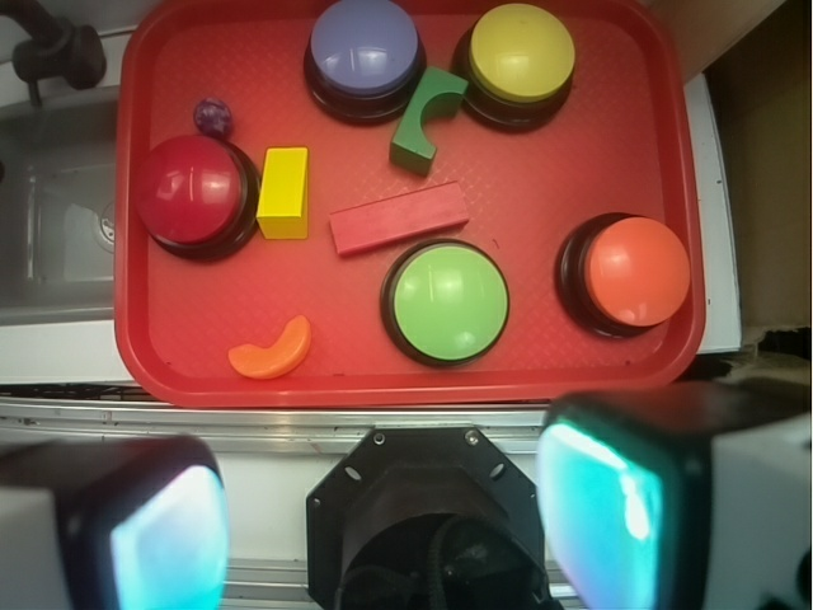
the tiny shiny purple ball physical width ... 3 centimeters
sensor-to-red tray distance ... 31 centimeters
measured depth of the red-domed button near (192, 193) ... 27 centimeters
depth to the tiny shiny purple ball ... 28 centimeters
